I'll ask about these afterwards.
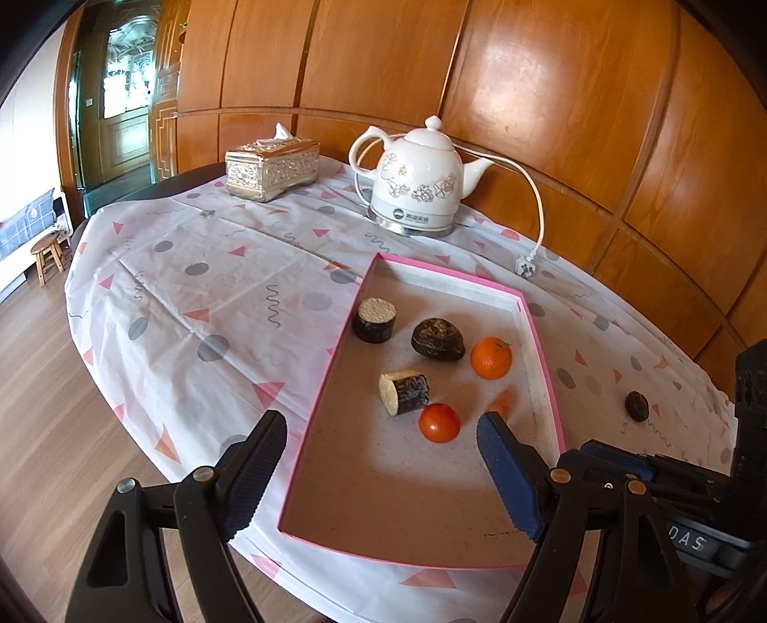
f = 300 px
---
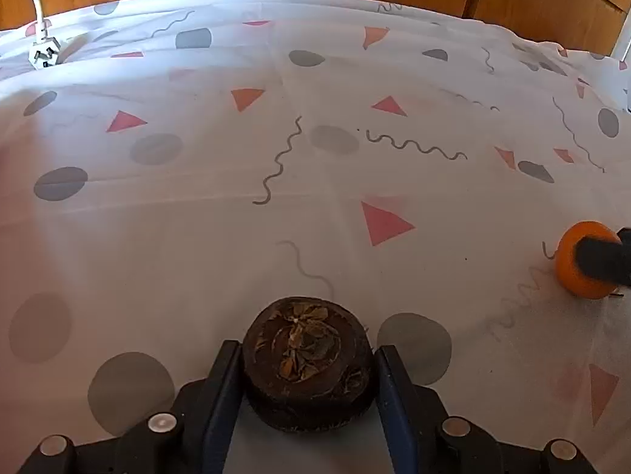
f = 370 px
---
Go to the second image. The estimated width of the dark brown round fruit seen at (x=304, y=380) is 3.9 centimeters.
